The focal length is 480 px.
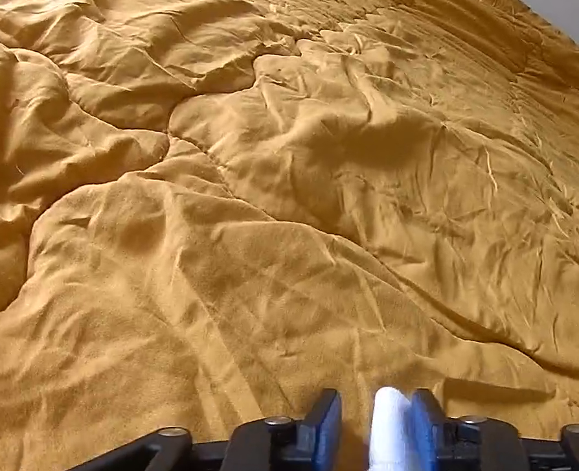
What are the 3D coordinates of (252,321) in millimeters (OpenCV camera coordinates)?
(-14, 31, 177)

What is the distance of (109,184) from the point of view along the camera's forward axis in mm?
196

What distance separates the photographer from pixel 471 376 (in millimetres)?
204

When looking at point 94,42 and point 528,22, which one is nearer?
point 94,42

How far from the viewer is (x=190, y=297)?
0.555ft

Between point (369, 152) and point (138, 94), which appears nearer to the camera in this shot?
point (138, 94)

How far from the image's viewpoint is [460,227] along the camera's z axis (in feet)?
1.05

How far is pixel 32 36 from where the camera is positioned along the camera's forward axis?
0.25m

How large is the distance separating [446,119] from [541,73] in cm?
96.5

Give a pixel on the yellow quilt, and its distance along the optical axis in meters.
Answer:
(309, 177), 0.261 meters

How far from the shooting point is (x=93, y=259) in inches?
6.70

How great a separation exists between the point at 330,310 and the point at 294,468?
10.9 cm

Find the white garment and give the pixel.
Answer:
[390, 468]

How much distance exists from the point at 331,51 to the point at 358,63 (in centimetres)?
4.1

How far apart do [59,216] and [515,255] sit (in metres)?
0.30

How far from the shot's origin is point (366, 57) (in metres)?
0.55

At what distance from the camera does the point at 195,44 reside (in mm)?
327

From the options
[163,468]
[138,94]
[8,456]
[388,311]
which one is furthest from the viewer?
[138,94]

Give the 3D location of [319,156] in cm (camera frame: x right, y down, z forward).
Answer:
(1.7, -4.6, 27.8)
